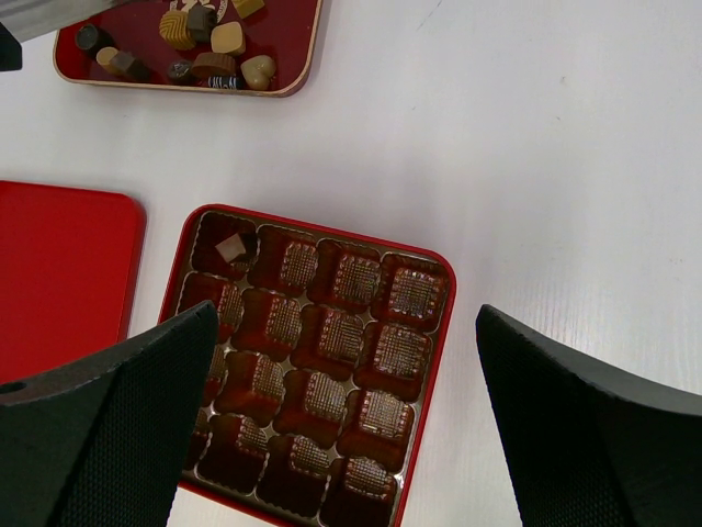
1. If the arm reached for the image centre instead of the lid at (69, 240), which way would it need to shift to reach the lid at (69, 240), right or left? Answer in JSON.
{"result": "left"}
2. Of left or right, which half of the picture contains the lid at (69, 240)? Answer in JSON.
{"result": "left"}
